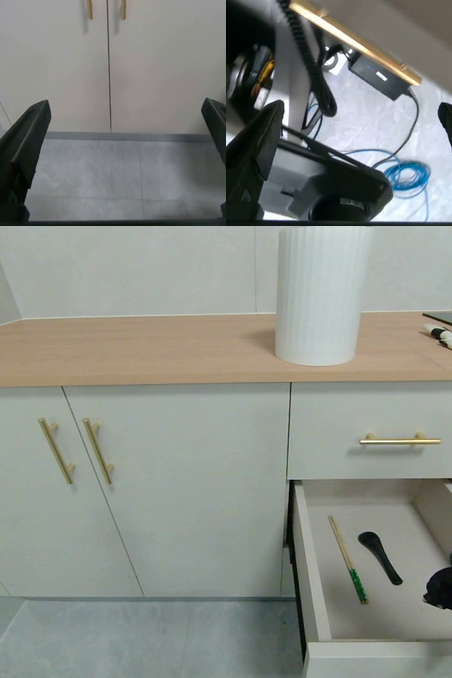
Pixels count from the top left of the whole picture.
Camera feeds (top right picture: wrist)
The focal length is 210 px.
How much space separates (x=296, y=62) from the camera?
40.6cm

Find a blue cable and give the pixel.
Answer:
[408, 172]

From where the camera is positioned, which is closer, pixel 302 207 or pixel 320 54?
pixel 302 207

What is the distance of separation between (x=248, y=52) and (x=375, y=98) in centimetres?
44.8

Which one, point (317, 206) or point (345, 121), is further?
point (345, 121)

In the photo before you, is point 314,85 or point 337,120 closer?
point 314,85

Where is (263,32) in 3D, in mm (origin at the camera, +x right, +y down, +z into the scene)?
(-143, -152, 391)

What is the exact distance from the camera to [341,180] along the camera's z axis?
29.0cm

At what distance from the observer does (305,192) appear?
0.967ft

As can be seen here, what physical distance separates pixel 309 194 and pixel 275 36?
28.3 centimetres

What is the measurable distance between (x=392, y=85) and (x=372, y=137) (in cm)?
29.6

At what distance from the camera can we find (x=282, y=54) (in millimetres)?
393

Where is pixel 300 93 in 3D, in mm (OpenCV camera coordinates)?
(-85, -42, 456)

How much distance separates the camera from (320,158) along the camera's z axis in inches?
11.36

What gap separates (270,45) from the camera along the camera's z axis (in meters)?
0.404

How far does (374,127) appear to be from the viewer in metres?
0.837

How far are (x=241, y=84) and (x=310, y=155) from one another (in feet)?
1.048

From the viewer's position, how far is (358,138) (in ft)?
2.868
